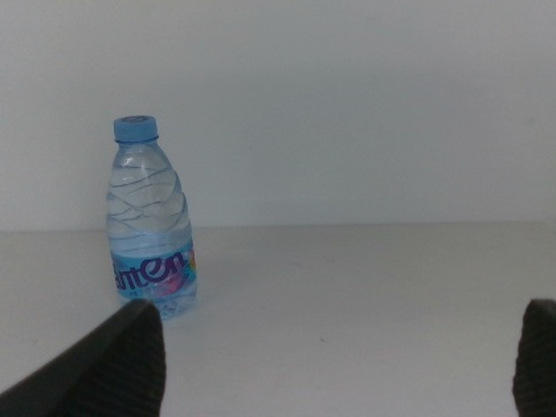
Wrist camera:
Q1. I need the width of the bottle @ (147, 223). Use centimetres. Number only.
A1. 6.3

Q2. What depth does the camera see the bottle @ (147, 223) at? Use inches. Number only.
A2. 18.3

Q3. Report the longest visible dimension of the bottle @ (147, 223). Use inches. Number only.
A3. 6.5

